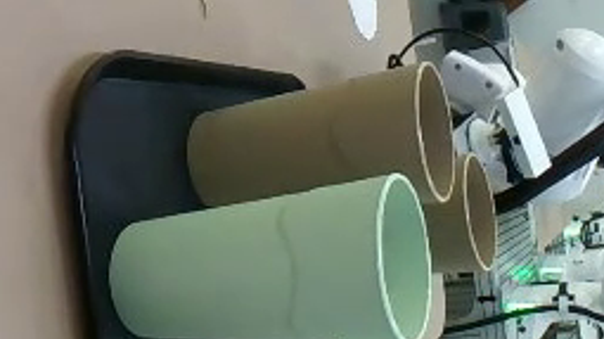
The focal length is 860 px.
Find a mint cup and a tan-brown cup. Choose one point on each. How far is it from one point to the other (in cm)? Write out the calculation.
Mint cup: at (323, 266), depth ≈ 38.5 cm
Tan-brown cup: at (375, 124), depth ≈ 48.0 cm
Gap in the image plane ≈ 7.3 cm
Depth gap = 48.0 - 38.5 = 9.5 cm
Total distance = sqrt(gap in the image plane^2 + depth gap^2) = sqrt(7.3^2 + 9.5^2) = 12.0 cm
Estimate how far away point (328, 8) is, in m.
0.88
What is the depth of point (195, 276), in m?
0.41
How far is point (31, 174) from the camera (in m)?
0.39
